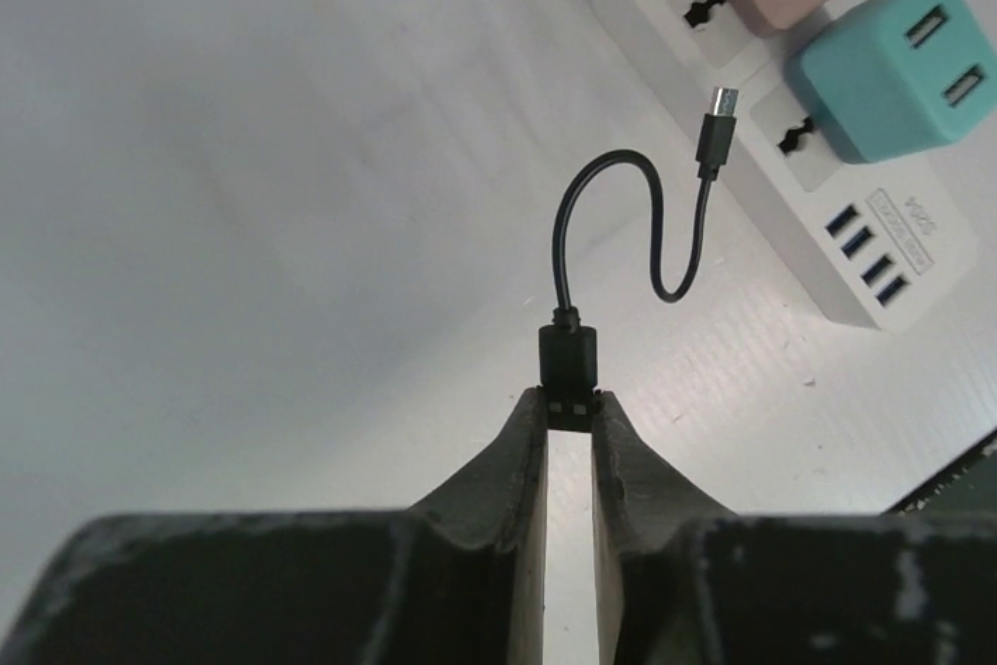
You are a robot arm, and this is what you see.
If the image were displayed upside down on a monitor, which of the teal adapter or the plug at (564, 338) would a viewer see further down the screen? the teal adapter
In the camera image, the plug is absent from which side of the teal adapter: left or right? right
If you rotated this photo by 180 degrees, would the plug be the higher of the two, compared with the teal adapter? yes
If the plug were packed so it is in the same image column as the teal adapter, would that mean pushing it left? no
